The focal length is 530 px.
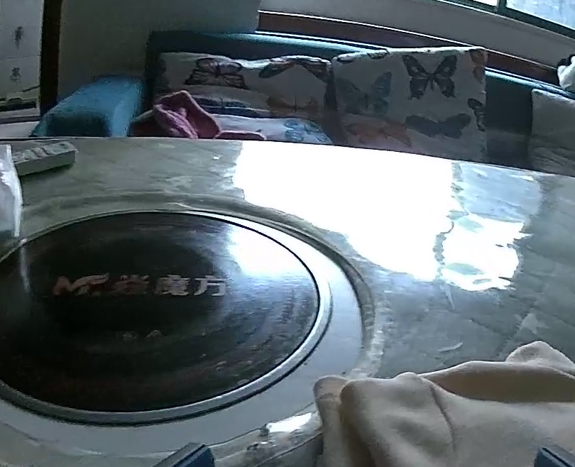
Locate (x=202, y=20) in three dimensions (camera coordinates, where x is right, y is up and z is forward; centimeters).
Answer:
(-33.3, 79.7, 184.4)

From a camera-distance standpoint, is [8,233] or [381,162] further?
[381,162]

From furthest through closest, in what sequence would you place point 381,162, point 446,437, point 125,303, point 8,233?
point 381,162
point 8,233
point 125,303
point 446,437

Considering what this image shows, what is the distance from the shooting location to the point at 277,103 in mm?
1770

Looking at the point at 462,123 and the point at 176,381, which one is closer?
the point at 176,381

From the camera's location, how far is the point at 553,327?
1.036 ft

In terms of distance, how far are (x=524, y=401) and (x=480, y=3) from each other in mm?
2872

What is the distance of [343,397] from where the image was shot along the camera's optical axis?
8.12 inches

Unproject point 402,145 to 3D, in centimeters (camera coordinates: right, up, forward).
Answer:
(40.1, 31.9, 184.7)

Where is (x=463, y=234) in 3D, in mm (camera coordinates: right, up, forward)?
(150, 1, 437)

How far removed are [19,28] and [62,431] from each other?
155.38 inches

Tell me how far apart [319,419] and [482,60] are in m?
1.967

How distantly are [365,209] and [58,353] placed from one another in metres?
0.292

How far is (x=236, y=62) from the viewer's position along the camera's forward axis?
68.16 inches

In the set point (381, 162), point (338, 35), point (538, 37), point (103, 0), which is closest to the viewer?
point (381, 162)

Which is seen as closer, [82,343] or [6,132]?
[82,343]

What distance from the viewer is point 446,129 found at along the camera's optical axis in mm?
1875

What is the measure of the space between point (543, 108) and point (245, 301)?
2.062 meters

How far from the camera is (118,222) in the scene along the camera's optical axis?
38.8 cm

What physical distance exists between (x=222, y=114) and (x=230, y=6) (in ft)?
1.679

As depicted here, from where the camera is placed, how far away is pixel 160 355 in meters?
0.255

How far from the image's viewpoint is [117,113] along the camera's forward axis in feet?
4.280

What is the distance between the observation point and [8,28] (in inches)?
128.18
